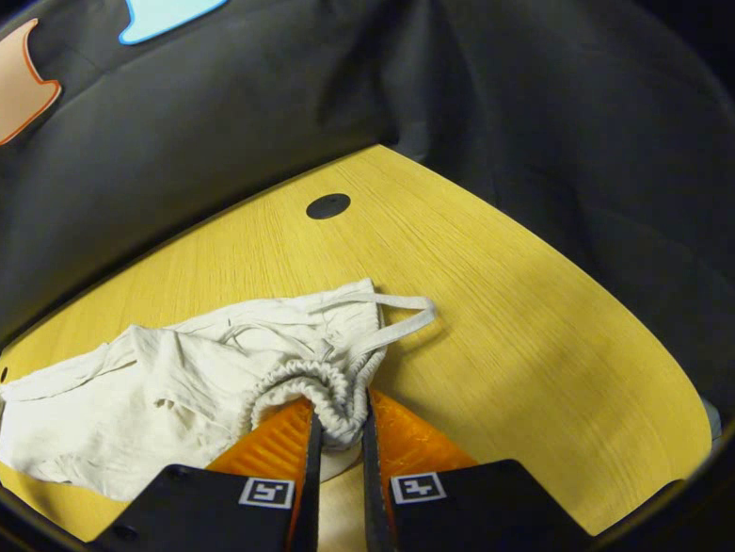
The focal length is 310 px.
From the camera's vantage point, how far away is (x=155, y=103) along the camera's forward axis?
23.6 centimetres

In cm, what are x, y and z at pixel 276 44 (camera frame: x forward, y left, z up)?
(25.9, 10.5, 33.4)

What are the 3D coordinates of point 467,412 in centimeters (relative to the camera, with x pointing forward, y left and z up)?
(14.2, -5.6, -8.3)

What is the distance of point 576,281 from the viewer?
0.590 feet

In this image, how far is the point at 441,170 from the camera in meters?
0.51

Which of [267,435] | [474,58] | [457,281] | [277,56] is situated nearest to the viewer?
[267,435]

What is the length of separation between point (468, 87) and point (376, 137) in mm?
217

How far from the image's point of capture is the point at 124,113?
0.22 meters

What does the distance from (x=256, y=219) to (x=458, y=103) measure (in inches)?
16.41

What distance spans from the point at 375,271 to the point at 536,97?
0.46m

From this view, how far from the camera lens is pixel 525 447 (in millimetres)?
117

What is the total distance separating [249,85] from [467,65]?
37.2cm

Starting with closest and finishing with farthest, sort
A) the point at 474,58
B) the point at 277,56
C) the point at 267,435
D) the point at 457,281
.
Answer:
the point at 267,435
the point at 457,281
the point at 277,56
the point at 474,58

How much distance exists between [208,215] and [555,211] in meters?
0.63

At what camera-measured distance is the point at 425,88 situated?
1.304 feet

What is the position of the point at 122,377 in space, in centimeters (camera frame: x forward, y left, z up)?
(18.7, 21.4, -10.6)

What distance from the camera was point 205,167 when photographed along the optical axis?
1.073 feet

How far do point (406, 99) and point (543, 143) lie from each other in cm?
26.2

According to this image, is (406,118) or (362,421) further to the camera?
(406,118)

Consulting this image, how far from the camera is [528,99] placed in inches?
14.68

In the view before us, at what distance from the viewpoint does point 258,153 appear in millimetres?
352

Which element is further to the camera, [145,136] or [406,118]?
[406,118]
